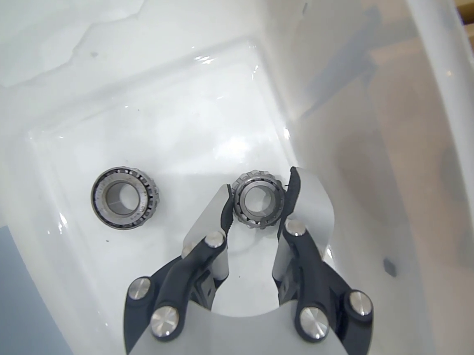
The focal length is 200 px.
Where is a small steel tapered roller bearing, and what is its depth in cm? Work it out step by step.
Pixel: (256, 203)
Edges: (255, 170), (262, 228)
Apparent span = √((262 - 255)² + (228 - 170)²) = 58 px
Actual span ≈ 3.7 cm
Depth = focal length · actual span / apparent span = 200 · 3.7 / 58 = 12.8 cm
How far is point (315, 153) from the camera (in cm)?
12.1
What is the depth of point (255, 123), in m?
0.134
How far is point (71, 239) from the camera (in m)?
0.130
